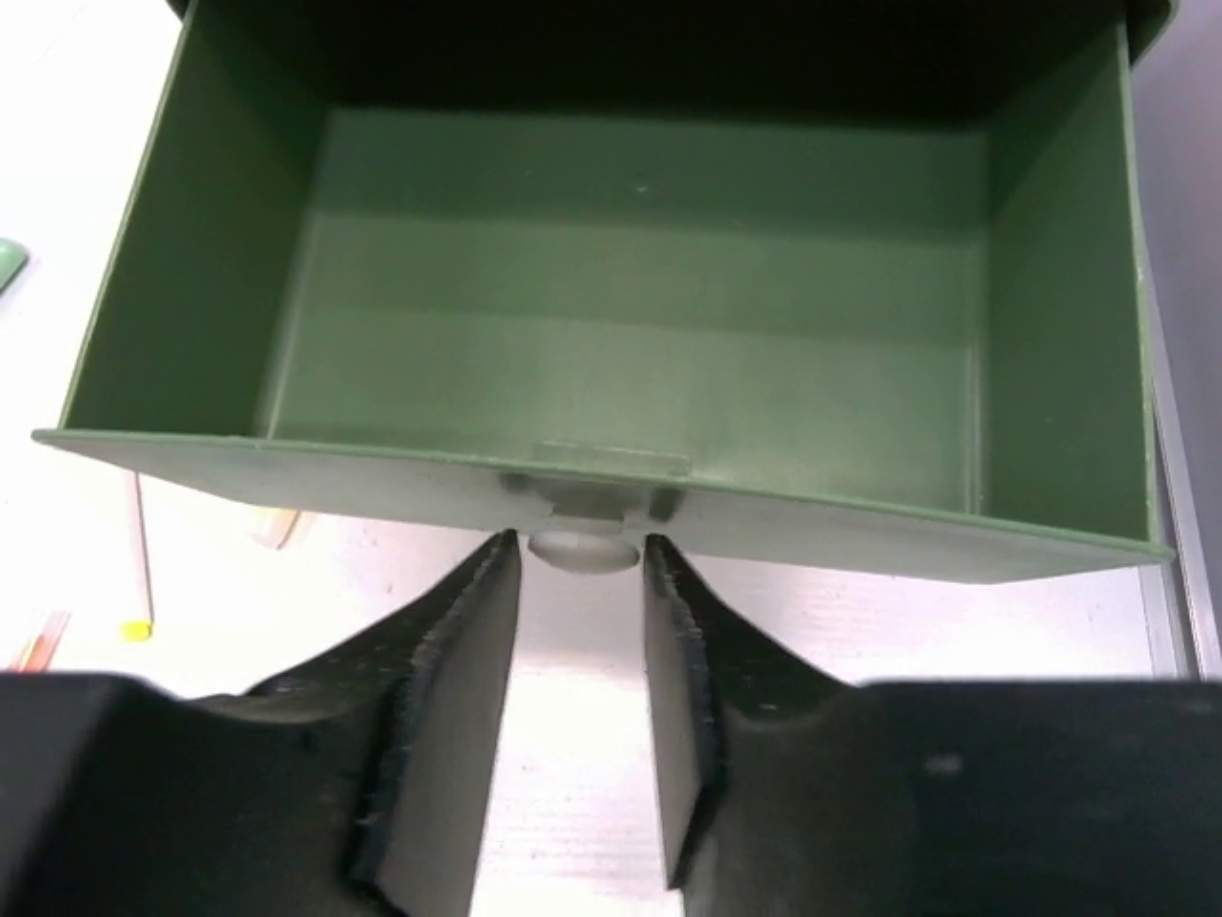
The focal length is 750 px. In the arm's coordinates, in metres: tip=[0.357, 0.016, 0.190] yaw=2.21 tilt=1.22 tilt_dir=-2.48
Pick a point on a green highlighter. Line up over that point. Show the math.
Green highlighter: at (14, 256)
Where the gripper would land: (579, 553)
Offset right in the image ≈ -0.310 m
Offset up in the image ≈ 0.191 m
Image right, in the arm's axes = (cos(yaw), sin(yaw)) = (cos(2.21), sin(2.21)) = (-0.597, 0.803)
Image up, in the arm's axes = (-sin(yaw), cos(yaw)) = (-0.803, -0.597)
Move = offset right * image right + offset up * image up = -0.310 * (-0.597, 0.803) + 0.191 * (-0.803, -0.597) = (0.032, -0.363) m
Goal = tip + move = (0.357, 0.016) + (0.032, -0.363) = (0.389, -0.347) m
Length of the move = sqrt(0.032^2 + (-0.363)^2) = 0.364 m
Lined up already (within 0.02 m)? 0.364 >= 0.02, so no
